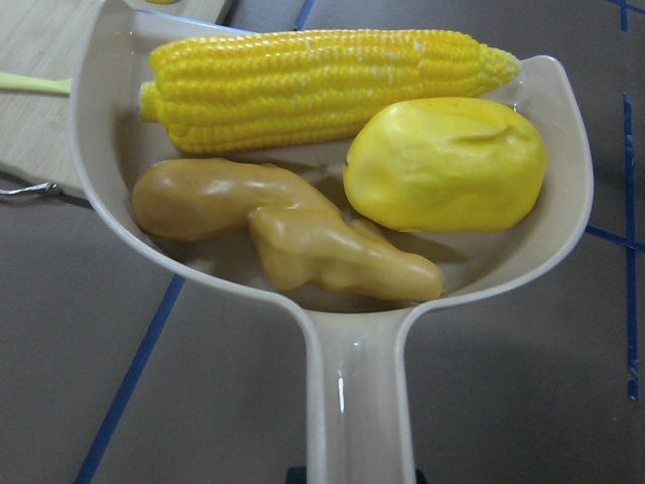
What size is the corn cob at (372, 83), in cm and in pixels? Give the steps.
Real size ≈ 17.4 cm
Edge pixels: (141, 100), (517, 73)
Size in pixels = √((517 - 141)² + (100 - 73)²) = 377 px
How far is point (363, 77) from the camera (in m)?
0.198
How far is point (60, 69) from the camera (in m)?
0.409
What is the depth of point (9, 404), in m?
0.317
